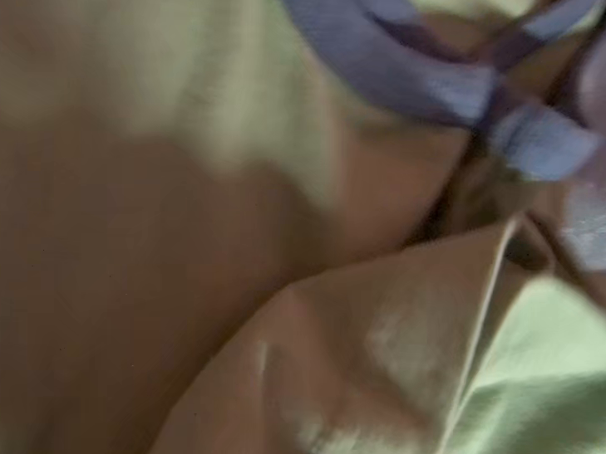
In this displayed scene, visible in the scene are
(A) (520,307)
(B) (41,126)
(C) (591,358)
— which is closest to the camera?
(B) (41,126)

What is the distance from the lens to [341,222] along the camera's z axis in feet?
0.492

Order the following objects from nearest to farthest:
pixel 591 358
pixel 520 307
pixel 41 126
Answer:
pixel 41 126 → pixel 520 307 → pixel 591 358

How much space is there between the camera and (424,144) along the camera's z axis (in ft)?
0.531

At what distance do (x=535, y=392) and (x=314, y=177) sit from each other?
7.9cm

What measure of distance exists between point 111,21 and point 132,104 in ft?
0.052

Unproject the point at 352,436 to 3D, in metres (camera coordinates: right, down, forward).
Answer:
(0.009, 0.038, 0.116)

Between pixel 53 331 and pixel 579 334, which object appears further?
pixel 579 334

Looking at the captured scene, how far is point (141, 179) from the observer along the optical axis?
118 millimetres

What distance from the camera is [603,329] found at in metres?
0.151

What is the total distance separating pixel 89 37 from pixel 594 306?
0.135m

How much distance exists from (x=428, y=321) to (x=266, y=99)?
6.0 centimetres

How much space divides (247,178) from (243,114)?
0.014 m

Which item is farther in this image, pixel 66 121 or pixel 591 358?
pixel 591 358

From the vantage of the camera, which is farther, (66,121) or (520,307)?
(520,307)

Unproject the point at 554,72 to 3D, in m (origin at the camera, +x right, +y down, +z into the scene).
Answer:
(0.087, -0.052, 0.200)

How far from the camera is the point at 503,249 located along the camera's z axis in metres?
0.136

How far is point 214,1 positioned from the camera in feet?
0.387

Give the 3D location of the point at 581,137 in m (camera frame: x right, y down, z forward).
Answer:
(0.081, -0.026, 0.170)

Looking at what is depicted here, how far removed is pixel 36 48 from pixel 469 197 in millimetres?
123

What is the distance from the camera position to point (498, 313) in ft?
0.430

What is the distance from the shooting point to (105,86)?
0.109 meters

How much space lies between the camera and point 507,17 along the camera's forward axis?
0.625 feet
